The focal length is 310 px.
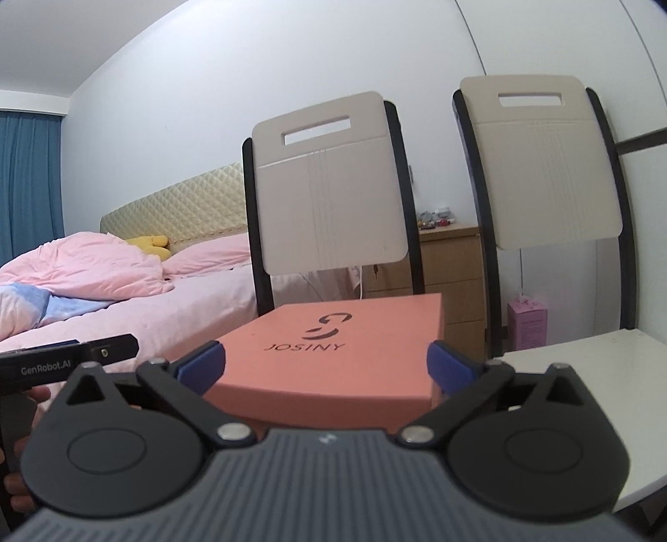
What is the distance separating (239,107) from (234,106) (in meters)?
0.040

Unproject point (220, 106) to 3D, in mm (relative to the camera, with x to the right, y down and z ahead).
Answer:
(-600, -938, 1553)

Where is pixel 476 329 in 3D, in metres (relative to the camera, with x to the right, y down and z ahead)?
(0.516, 0.205, 0.954)

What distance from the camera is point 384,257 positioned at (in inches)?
21.56

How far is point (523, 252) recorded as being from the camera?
4.018 ft

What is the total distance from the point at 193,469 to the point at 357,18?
1848 mm

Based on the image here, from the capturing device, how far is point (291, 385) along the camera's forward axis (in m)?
0.251

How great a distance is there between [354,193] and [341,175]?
4.4cm

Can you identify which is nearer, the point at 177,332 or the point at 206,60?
the point at 177,332

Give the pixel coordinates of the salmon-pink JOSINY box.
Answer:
(333, 355)

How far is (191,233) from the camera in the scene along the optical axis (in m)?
1.573

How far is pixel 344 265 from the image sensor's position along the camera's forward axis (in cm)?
57.5

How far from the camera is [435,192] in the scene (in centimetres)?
131.3

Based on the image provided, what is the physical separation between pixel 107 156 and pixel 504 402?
271.3cm

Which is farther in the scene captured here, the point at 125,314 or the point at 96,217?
the point at 96,217

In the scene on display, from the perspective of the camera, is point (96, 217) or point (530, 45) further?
point (96, 217)

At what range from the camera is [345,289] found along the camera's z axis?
118.7cm

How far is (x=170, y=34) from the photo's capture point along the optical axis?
63.65 inches
